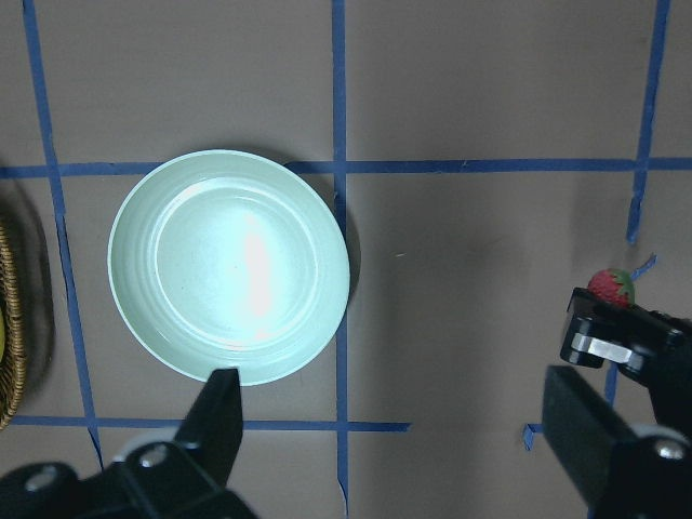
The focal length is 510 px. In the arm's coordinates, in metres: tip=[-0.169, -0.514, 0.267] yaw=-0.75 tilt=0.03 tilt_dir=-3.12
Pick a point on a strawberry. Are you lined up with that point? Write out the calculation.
Strawberry: pixel (611, 285)
Where the gripper would land: (382, 231)
Gap right in the picture ≈ 0.163 m
Gap up in the picture ≈ -0.031 m
Picture right, in the arm's axes = (cos(yaw), sin(yaw)) = (cos(-0.75), sin(-0.75)) = (0.732, -0.682)
Picture up, in the arm's axes = (-sin(yaw), cos(yaw)) = (0.682, 0.732)
Move = gap right × picture right + gap up × picture up = 0.163 × (0.732, -0.682) + (-0.031) × (0.682, 0.732) = (0.098, -0.134) m
Goal = tip + move = (-0.169, -0.514) + (0.098, -0.134) = (-0.071, -0.648) m
Length of the move = √(0.098² + (-0.134)²) = 0.166 m
Lined up (within 0.02 m)? 0.166 ≥ 0.02, so no
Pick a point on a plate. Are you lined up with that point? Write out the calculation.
Plate: pixel (229, 258)
Where the gripper would land: (382, 231)
Gap right in the picture ≈ -0.128 m
Gap up in the picture ≈ -0.021 m
Picture right, in the arm's axes = (cos(yaw), sin(yaw)) = (cos(-0.75), sin(-0.75)) = (0.732, -0.682)
Picture up, in the arm's axes = (-sin(yaw), cos(yaw)) = (0.682, 0.732)
Move = gap right × picture right + gap up × picture up = -0.128 × (0.732, -0.682) + (-0.021) × (0.682, 0.732) = (-0.108, 0.072) m
Goal = tip + move = (-0.169, -0.514) + (-0.108, 0.072) = (-0.277, -0.442) m
Length of the move = √((-0.108)² + 0.072²) = 0.130 m
Lined up (within 0.02 m)? 0.130 ≥ 0.02, so no
